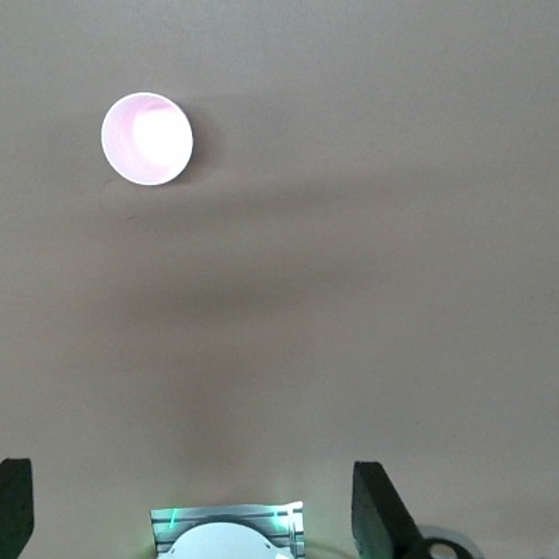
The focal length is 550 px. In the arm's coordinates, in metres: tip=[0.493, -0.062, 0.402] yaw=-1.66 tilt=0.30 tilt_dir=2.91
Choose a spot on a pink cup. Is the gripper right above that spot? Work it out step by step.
Pink cup: at (146, 129)
Where the gripper would land: (235, 178)
Offset right in the image ≈ -0.082 m
Offset up in the image ≈ 0.051 m
Image right, in the arm's axes = (cos(yaw), sin(yaw)) = (cos(-1.66), sin(-1.66)) = (-0.089, -0.996)
Image up, in the arm's axes = (-sin(yaw), cos(yaw)) = (0.996, -0.089)
Move = offset right × image right + offset up × image up = -0.082 × (-0.089, -0.996) + 0.051 × (0.996, -0.089) = (0.058, 0.077) m
New position = tip + move = (0.493, -0.062) + (0.058, 0.077) = (0.551, 0.015) m
Length of the move = √(0.058² + 0.077²) = 0.096 m
Lined up (within 0.02 m)? 0.096 ≥ 0.02, so no
